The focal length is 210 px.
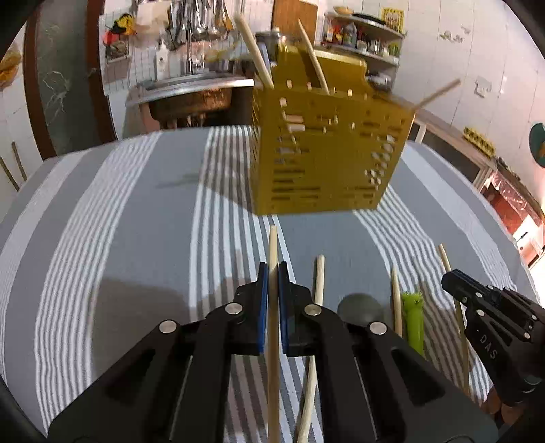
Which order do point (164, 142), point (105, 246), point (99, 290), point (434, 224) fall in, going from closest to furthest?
point (99, 290) < point (105, 246) < point (434, 224) < point (164, 142)

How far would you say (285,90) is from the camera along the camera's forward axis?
132 mm

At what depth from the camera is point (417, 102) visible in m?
1.34

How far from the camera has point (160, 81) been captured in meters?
0.93

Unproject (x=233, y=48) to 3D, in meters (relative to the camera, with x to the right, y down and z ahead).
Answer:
(-0.266, -1.164, 1.089)

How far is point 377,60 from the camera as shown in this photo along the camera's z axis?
1.42 meters

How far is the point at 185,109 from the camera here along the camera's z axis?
0.86m

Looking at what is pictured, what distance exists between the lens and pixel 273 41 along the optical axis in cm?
90.8

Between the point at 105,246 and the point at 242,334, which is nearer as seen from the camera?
the point at 242,334

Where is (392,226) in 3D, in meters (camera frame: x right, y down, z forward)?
(0.141, 0.011, 0.218)

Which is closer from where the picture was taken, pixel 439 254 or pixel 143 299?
pixel 143 299

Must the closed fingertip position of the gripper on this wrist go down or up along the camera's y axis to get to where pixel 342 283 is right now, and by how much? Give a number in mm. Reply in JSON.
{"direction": "down", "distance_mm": 21}

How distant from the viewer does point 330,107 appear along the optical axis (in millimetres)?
145

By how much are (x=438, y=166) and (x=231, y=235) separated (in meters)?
0.47

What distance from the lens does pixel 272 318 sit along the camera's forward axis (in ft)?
0.34

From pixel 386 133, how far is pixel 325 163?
0.227 feet

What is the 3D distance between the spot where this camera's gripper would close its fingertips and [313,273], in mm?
55

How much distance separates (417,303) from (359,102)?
0.582ft

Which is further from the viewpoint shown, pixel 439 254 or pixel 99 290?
pixel 439 254

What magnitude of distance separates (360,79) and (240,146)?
199mm

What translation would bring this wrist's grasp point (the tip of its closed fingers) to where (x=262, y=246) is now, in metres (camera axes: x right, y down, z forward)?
(-0.009, -0.009, 0.056)

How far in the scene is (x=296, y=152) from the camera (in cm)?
17.2

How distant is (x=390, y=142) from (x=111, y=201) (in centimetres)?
32.0

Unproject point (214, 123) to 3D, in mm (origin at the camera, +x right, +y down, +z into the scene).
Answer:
(-383, -623, 1265)

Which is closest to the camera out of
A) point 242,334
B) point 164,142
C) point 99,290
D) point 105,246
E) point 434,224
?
point 242,334

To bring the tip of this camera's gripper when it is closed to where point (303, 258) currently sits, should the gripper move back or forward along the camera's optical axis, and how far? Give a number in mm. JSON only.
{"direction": "forward", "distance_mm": 50}

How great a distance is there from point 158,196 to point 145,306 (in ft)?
0.43
